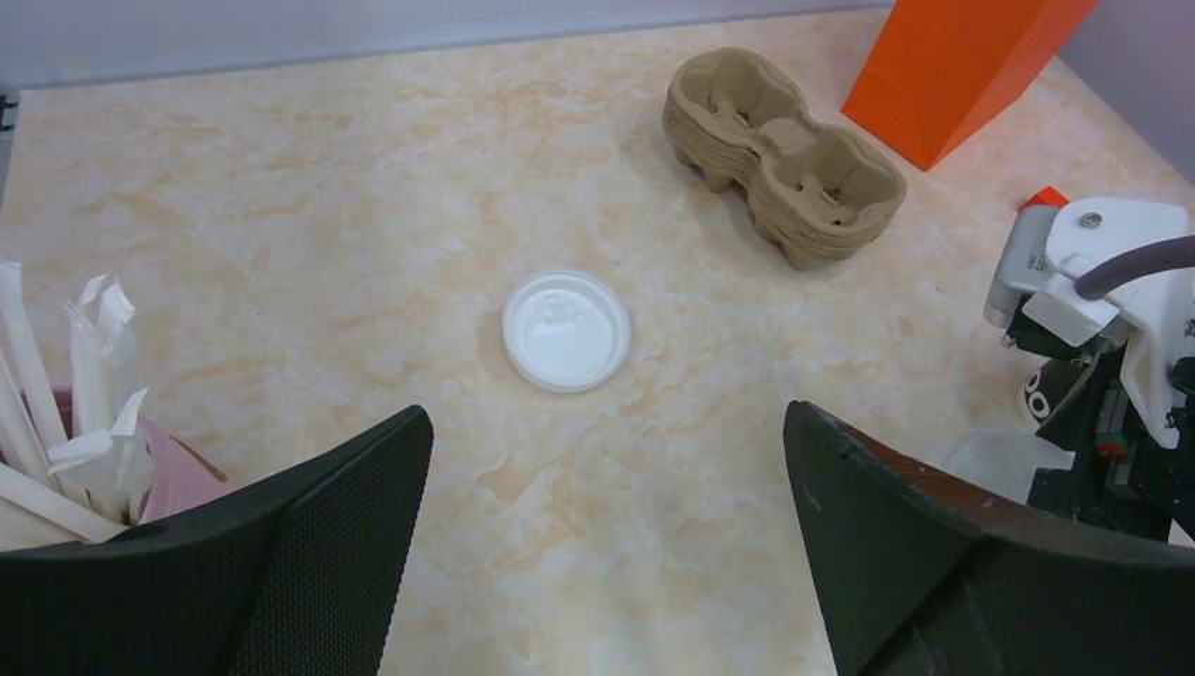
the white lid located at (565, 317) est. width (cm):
9.3
